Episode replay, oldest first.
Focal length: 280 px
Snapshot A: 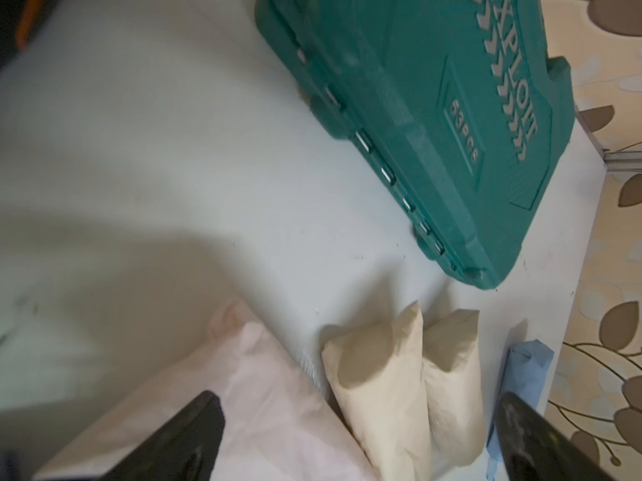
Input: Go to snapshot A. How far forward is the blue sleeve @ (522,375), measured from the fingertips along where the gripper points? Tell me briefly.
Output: Roughly 209 millimetres.
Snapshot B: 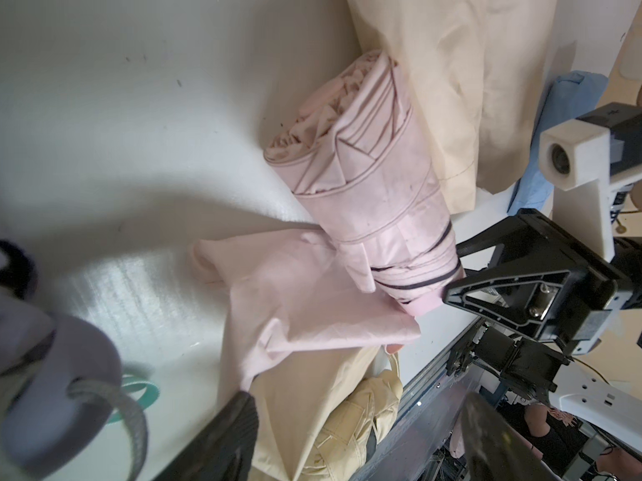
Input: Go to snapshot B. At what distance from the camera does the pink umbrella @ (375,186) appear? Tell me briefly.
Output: About 110 millimetres from the camera.
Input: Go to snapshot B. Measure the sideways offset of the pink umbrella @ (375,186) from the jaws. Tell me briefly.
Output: 7 millimetres to the right.
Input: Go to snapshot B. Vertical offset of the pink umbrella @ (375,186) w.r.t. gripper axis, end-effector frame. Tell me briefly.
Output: 59 millimetres up.
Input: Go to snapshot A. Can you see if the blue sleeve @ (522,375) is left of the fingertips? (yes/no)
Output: No
